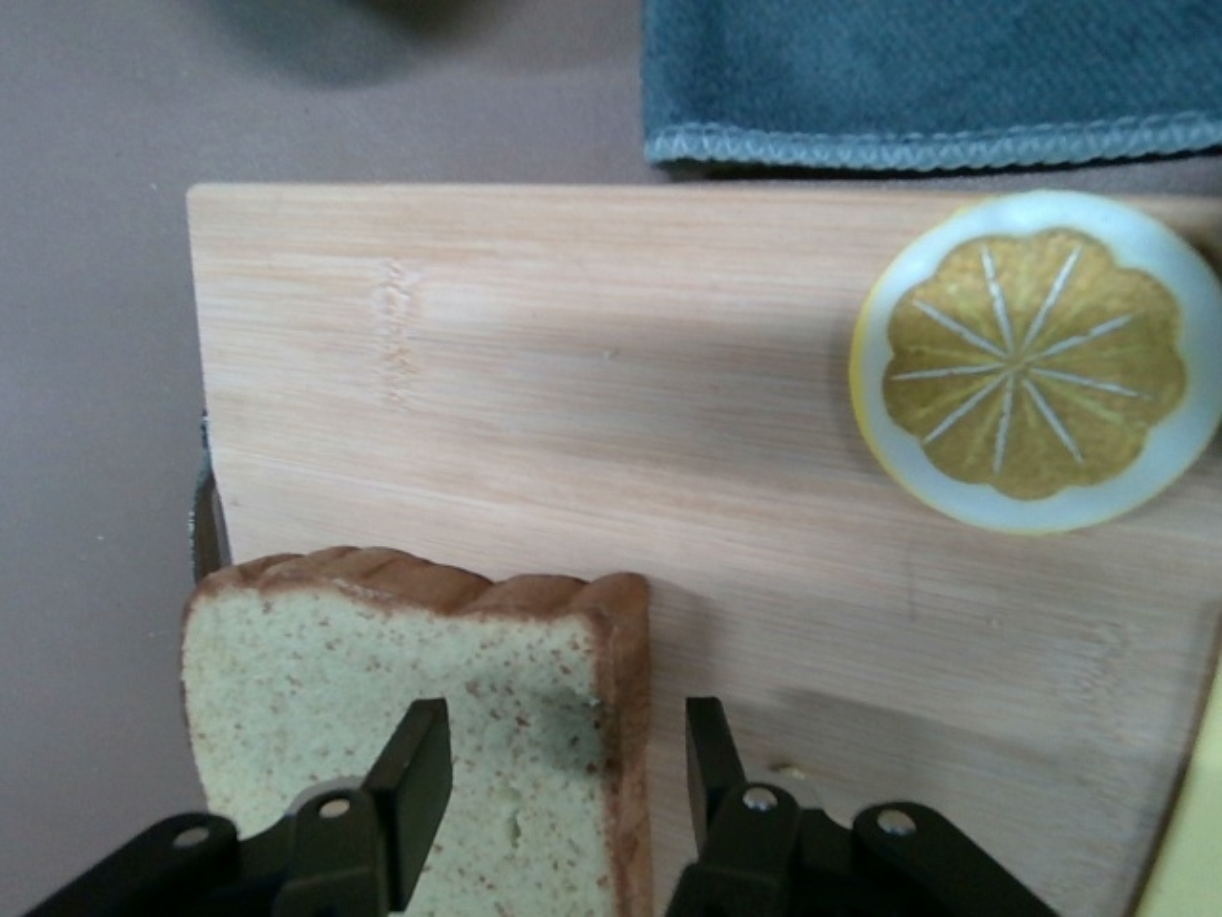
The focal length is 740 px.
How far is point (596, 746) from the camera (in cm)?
16.3
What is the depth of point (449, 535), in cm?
18.8
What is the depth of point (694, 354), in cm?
15.2
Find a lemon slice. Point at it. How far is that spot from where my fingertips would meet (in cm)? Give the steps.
Where the fingertips would meet: pixel (566, 730), depth: about 16.4 cm
Lemon slice: pixel (1037, 362), depth: about 12.5 cm
Forward = object depth - fingertip depth = 12.5 - 16.4 = -3.9 cm
Right of the fingertips: about 8.3 cm
Down from the fingertips: about -7.7 cm
Straight-line distance = sqrt(forward^2 + right^2 + down^2) = sqrt((-3.9)^2 + 8.3^2 + (-7.7)^2) = 12.0 cm
